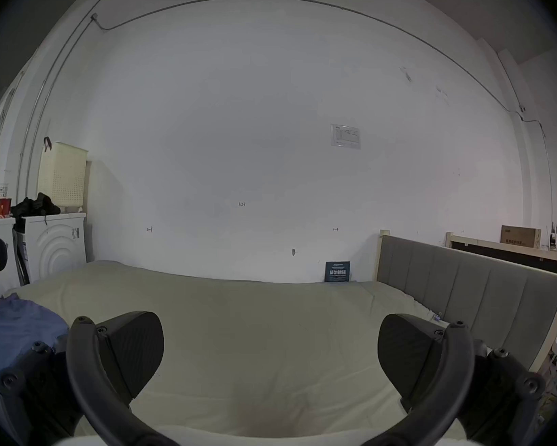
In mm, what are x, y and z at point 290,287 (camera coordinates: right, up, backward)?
(70, -377, -1087)

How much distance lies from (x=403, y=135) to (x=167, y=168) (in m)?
1.780

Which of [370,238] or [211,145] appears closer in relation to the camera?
[211,145]

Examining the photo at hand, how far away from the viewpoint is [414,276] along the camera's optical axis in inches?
31.27

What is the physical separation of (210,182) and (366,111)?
1234 mm

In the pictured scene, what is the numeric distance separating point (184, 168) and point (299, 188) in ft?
2.485

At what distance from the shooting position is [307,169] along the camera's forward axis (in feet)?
3.901

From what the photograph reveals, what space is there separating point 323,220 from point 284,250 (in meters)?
0.317

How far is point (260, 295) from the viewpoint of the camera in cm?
94.7

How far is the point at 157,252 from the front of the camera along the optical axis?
3.745ft

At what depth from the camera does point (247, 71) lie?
110.7 centimetres

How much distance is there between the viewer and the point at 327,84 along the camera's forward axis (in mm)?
1156

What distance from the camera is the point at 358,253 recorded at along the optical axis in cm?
124.8

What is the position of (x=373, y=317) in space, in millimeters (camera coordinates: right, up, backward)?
(399, -398, -687)

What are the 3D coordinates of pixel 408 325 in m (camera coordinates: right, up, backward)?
(0.057, -0.045, -0.064)

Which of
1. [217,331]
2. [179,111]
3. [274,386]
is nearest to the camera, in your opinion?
[274,386]

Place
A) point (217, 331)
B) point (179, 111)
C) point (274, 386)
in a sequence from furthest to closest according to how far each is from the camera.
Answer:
1. point (179, 111)
2. point (217, 331)
3. point (274, 386)

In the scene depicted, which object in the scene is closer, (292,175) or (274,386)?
(274,386)

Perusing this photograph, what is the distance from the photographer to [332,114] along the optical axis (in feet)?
3.859

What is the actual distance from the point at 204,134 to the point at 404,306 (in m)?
1.492

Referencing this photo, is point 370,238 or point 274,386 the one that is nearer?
point 274,386

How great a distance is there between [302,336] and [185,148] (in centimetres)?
124.1

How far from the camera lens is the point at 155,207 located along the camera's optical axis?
1.125 metres
